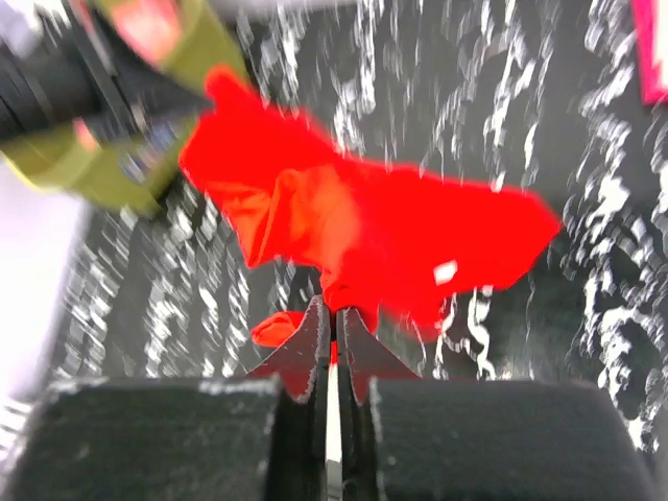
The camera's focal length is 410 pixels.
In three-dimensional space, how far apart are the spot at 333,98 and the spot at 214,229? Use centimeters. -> 27.8
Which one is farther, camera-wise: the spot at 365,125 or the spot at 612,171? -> spot at 365,125
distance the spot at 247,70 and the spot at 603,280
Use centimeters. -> 63.3
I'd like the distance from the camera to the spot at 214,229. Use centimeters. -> 65.3
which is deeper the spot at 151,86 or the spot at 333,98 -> spot at 333,98
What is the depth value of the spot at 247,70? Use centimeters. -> 71.6
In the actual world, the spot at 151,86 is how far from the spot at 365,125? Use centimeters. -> 33.8
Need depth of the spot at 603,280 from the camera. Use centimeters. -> 45.0
